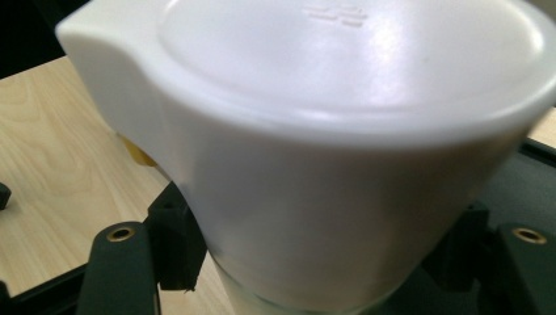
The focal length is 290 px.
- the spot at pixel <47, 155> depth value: 242 mm
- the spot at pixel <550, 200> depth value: 184 mm
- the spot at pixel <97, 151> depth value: 244 mm
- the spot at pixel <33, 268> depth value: 176 mm
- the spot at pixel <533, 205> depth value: 183 mm
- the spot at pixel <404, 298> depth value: 143 mm
